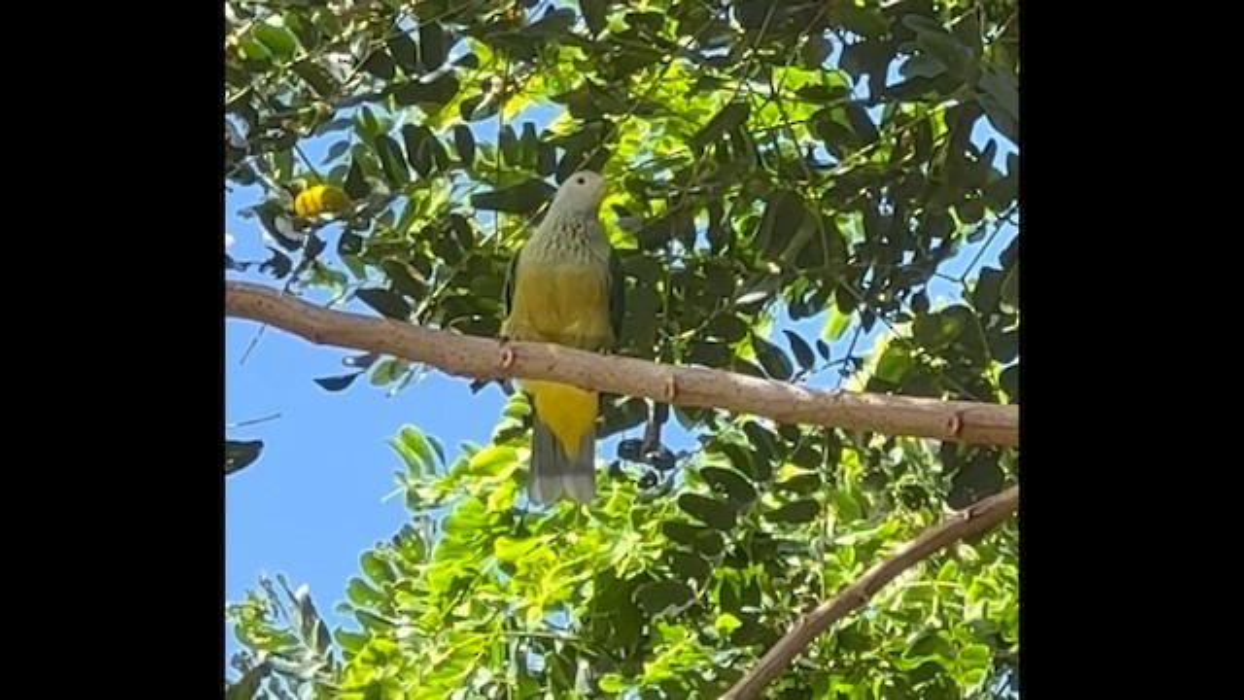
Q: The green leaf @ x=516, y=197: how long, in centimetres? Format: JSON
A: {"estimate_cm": 6.0}
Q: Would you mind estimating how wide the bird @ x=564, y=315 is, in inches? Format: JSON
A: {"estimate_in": 3.5}
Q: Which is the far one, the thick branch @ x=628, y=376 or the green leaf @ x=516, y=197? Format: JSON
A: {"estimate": "green leaf"}
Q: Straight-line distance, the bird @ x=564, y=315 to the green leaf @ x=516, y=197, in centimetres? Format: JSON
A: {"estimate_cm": 23.7}
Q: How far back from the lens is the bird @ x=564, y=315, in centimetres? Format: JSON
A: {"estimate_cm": 193.8}
